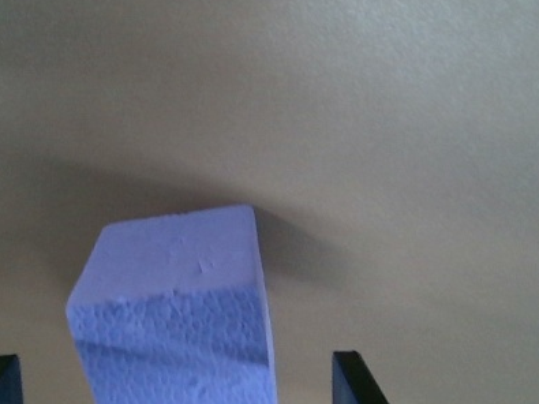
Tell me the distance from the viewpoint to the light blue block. 14.9 cm
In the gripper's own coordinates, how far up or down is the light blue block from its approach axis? Up by 1.9 cm
